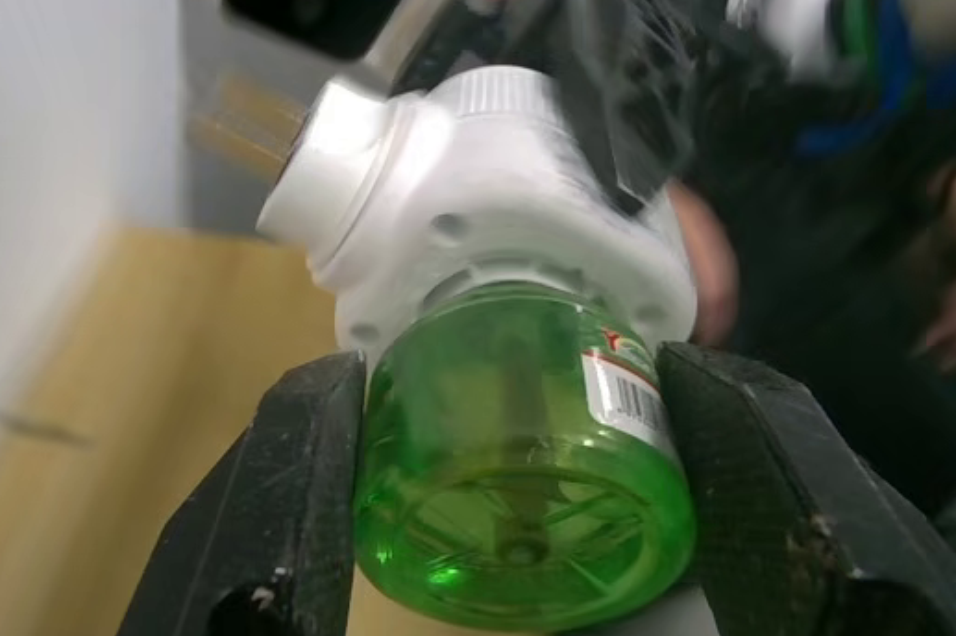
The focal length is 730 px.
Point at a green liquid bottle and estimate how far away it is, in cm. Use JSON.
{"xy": [526, 472], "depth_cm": 7.7}
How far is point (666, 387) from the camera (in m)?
0.093
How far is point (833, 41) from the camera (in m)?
0.328
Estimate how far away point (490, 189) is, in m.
0.102
